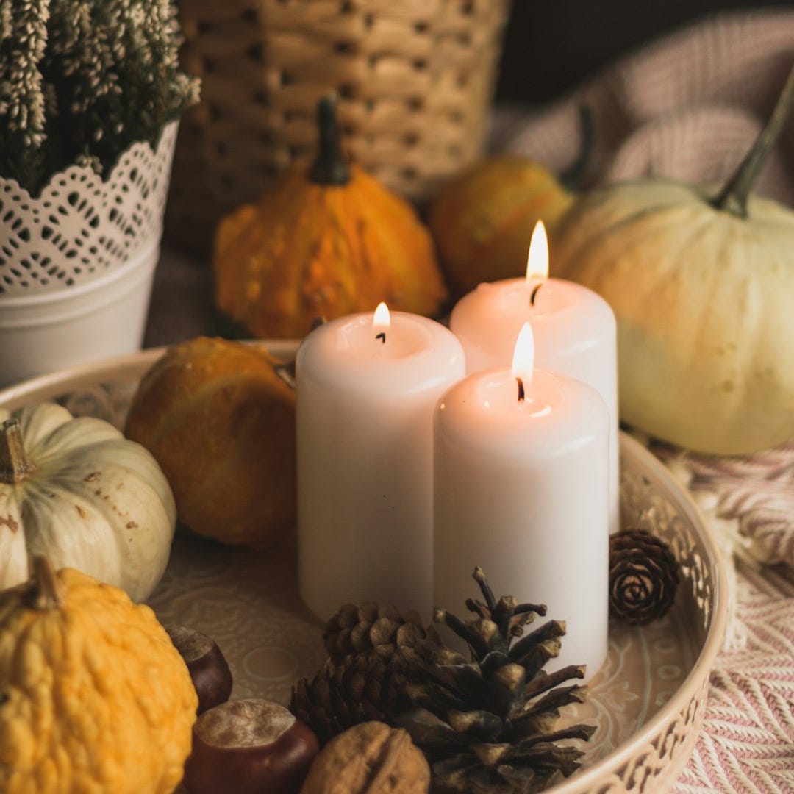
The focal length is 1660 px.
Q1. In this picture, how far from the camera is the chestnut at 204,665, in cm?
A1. about 54.1 cm

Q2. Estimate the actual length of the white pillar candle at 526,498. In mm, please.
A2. about 113 mm

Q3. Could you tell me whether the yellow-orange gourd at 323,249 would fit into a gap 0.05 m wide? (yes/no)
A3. no

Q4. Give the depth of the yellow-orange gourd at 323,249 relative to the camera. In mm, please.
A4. about 765 mm

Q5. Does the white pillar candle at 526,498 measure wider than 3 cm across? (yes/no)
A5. yes

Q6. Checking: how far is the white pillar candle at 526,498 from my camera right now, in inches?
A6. about 21.2 in

